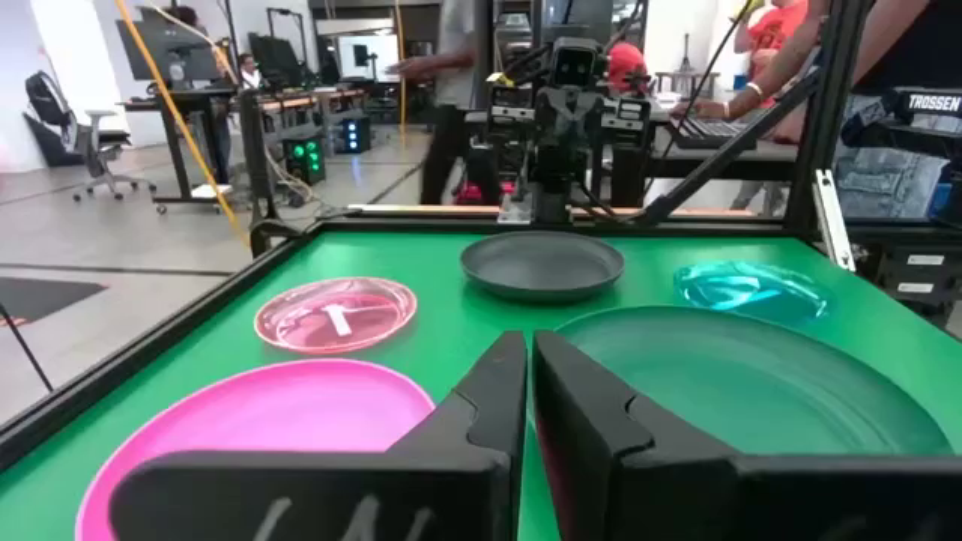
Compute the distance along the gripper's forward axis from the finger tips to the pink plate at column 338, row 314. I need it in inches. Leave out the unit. 14.7
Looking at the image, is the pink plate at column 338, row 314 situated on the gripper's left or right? left
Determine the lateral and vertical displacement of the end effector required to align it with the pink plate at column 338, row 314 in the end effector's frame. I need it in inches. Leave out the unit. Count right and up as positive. -6.6, -6.3
